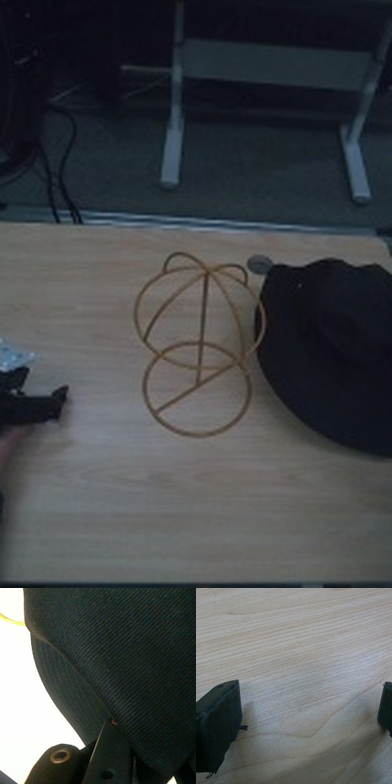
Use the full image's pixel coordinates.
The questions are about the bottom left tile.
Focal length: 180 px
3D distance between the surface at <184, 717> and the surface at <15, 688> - 0.280 m.
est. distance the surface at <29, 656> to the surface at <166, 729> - 0.270 m.
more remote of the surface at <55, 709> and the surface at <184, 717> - The surface at <55, 709>.
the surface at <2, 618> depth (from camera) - 0.301 m.
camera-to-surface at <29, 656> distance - 0.291 m.
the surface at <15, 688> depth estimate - 0.293 m.
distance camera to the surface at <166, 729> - 0.062 m.
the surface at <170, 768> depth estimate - 0.062 m.
